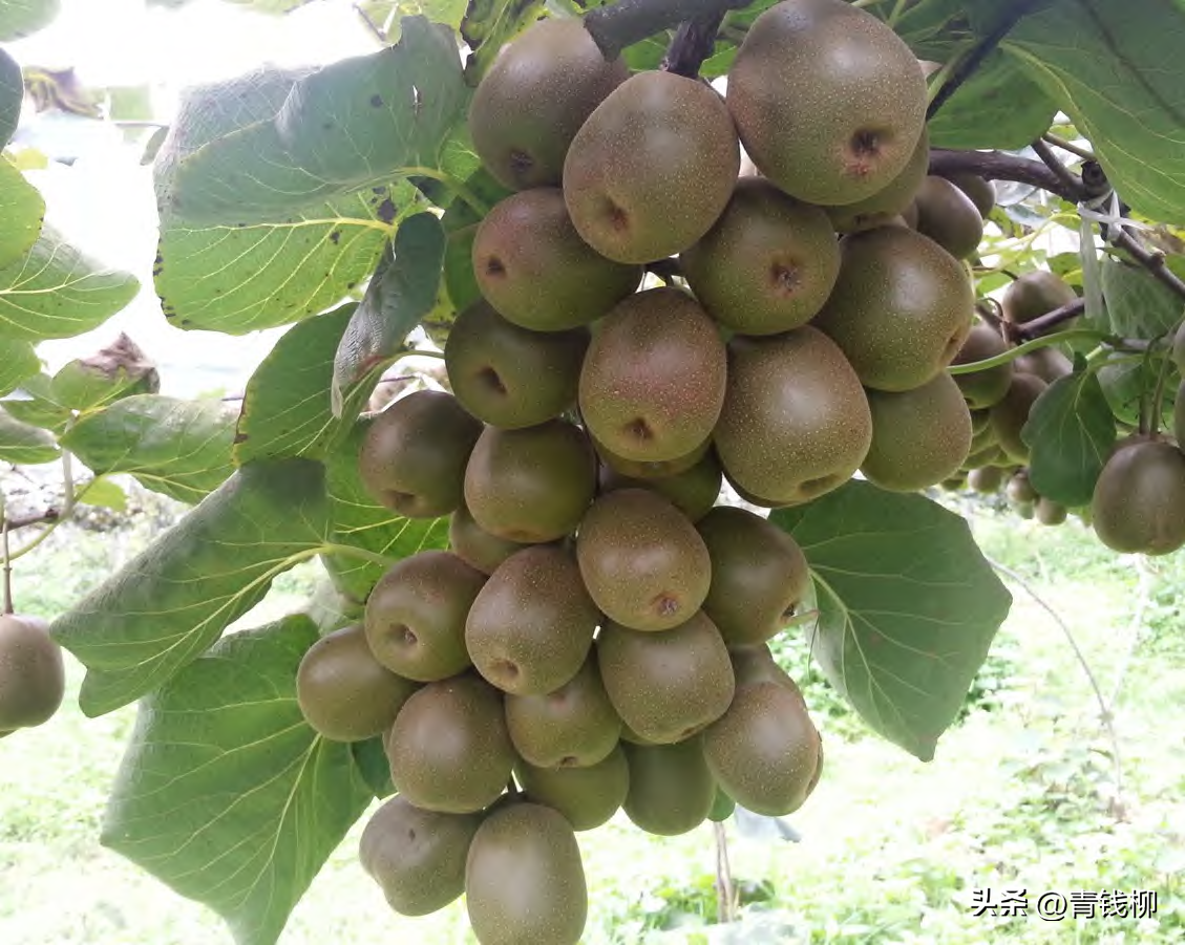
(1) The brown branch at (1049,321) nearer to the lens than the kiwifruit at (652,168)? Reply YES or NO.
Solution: NO.
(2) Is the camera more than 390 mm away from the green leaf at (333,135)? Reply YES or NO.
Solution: YES.
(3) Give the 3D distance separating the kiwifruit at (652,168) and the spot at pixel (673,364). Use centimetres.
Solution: Approx. 6.1 cm.
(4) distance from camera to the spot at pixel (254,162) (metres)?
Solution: Approx. 0.509 m.
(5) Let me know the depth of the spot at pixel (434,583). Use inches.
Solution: Approx. 22.4 in.
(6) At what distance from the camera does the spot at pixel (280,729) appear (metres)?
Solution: Approx. 0.690 m.
